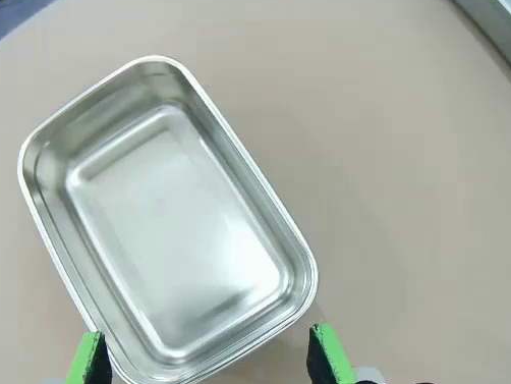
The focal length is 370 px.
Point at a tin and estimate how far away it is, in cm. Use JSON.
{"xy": [166, 216], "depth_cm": 25.5}
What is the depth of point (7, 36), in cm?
29.0
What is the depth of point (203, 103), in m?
0.21
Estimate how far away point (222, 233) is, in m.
0.25
